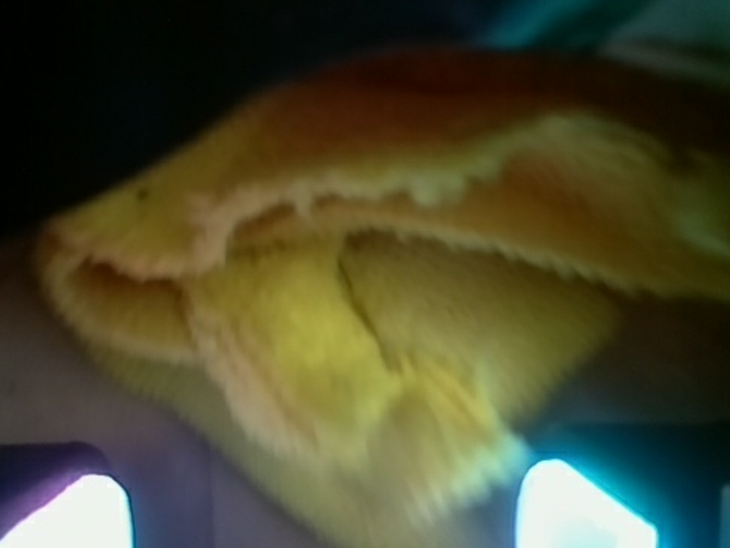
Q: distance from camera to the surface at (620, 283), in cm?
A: I'd say 8.4cm.
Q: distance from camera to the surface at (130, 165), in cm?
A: I'd say 8.1cm.
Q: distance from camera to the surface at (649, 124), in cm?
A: I'd say 8.5cm.
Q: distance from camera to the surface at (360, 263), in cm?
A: I'd say 8.5cm.
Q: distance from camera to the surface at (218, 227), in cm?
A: I'd say 7.8cm.
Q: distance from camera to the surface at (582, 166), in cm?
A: I'd say 8.3cm.
